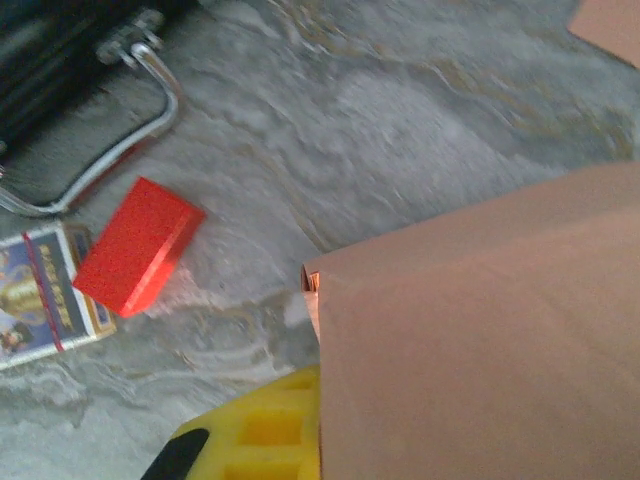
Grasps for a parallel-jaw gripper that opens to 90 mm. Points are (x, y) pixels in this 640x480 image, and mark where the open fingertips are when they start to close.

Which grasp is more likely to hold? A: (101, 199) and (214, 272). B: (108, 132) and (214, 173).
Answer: A

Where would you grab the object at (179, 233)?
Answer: [[103, 206], [201, 283]]

